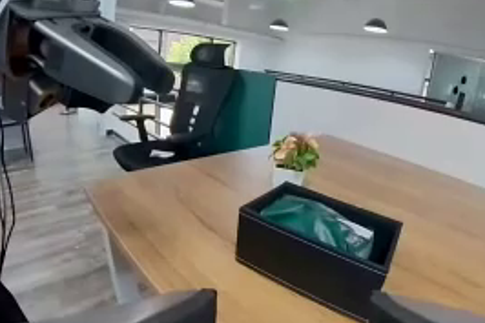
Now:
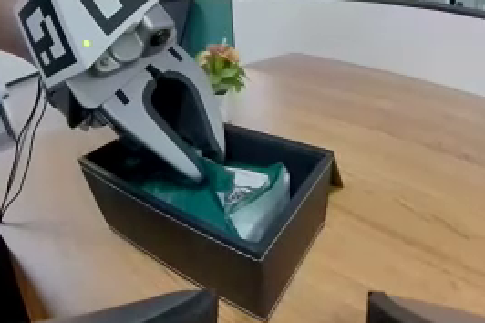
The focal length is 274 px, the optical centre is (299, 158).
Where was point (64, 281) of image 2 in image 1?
hidden
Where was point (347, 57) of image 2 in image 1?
[372, 145]
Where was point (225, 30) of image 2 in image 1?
[266, 104]
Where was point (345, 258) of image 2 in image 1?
[403, 291]
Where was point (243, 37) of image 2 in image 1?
[280, 112]
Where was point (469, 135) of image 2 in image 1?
[473, 219]
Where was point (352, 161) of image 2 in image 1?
hidden
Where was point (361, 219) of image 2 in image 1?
[409, 270]
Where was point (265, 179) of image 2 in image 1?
[372, 235]
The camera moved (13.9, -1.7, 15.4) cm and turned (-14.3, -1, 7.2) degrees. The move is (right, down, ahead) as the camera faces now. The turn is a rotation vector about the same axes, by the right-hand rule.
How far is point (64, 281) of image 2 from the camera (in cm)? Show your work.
Match in image 1: hidden, so can't triangulate
Depth by eye: about 20.7 cm
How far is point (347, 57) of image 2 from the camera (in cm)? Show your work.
Match in image 1: (372, 145)
Lens distortion: small
With the camera's turn undone = (372, 145) rotated by (14.3, 1, -7.2) degrees = (374, 64)
Shift in x = 374 - 347 = 27 px
Pixels from centre = 374 - 299 = 75 px
Depth = (focal length * move right - pixels from centre * move ahead) / shift = (274 * 13.9 - 75 * 15.4) / 27 = (3808.6 - 1155) / 27 = 2653.6 / 27 = 98.3 cm
